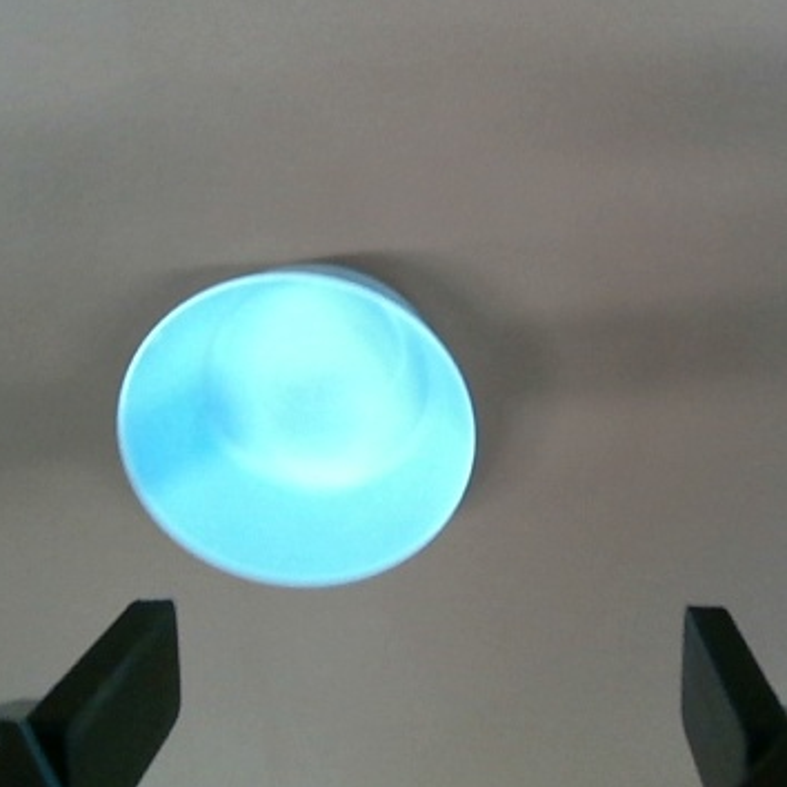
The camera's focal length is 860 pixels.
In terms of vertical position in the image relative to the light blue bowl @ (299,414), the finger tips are further down.
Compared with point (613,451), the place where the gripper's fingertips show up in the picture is lower.
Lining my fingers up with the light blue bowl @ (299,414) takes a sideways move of 2.5 in left.
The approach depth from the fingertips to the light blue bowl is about 6.7 in.
